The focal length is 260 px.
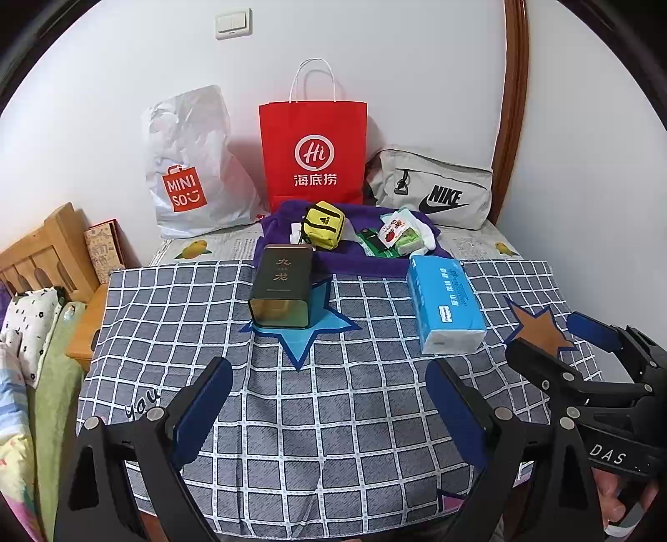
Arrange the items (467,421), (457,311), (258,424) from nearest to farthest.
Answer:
(467,421)
(258,424)
(457,311)

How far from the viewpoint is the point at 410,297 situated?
16.12 inches

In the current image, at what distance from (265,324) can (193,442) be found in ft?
0.96

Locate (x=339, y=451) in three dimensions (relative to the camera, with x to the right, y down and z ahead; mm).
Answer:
(11, 174, 237)

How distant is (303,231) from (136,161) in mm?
585

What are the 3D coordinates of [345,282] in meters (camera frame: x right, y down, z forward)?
(0.028, -0.012, 0.427)

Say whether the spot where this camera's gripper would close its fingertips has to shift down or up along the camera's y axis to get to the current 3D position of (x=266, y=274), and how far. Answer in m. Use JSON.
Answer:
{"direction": "up", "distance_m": 0.056}

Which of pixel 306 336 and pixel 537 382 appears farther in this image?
pixel 306 336

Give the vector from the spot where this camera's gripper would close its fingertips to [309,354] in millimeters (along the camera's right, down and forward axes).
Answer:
(-25, 49, 195)

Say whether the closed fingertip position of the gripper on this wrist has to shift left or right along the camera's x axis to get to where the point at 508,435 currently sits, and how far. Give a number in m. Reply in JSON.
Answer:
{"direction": "right", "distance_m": 0.055}

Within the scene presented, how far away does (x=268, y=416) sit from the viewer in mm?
258

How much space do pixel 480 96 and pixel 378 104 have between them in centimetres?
34.4

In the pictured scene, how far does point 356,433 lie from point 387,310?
0.19m

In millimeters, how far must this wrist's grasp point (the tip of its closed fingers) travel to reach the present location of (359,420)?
180

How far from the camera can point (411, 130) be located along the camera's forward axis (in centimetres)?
58.7

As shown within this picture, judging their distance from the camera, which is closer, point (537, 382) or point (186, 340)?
point (537, 382)

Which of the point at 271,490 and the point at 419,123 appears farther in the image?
the point at 419,123

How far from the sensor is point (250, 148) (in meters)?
0.57

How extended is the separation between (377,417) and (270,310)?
193mm

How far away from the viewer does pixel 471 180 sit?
0.54 m

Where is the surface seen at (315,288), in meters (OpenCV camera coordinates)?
(-0.023, -0.003, 0.420)

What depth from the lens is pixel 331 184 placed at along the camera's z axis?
0.55 metres

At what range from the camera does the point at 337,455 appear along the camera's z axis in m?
0.23

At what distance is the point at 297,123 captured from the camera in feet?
1.47

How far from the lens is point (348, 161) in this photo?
20.37 inches

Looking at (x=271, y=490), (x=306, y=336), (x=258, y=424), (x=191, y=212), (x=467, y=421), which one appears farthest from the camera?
(x=191, y=212)

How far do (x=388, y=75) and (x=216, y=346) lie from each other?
71.8cm
